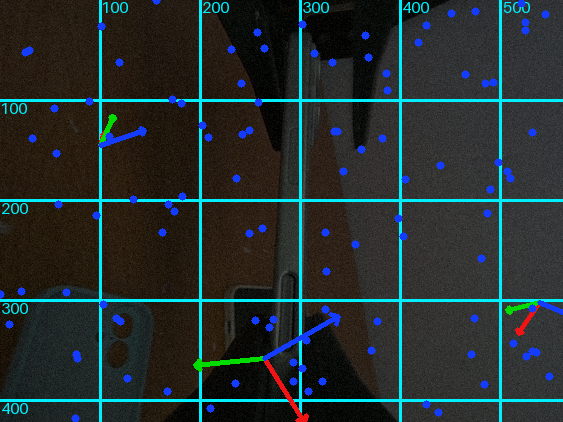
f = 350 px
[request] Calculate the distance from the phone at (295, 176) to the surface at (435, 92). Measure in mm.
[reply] 686
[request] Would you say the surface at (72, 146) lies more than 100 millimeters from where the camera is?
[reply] yep
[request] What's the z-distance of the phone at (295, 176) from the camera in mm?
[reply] 91
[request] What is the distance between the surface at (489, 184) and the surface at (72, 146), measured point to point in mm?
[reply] 628
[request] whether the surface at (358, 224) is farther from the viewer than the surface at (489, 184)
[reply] yep
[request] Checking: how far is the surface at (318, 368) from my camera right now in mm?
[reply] 64
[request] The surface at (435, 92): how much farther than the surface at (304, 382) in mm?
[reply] 597
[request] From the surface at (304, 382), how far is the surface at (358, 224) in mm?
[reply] 662
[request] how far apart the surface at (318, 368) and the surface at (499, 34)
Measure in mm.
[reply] 767
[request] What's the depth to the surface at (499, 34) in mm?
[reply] 623
